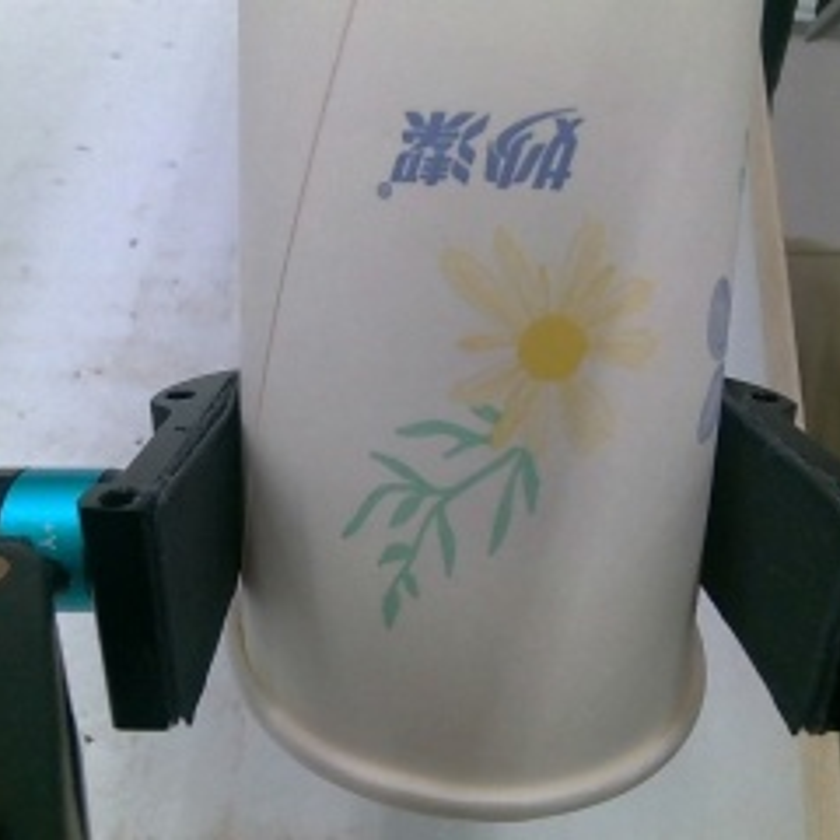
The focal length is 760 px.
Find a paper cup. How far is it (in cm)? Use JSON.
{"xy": [495, 141], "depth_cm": 7.1}
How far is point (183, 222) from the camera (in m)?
0.248
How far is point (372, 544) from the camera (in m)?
0.082
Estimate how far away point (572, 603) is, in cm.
8.2
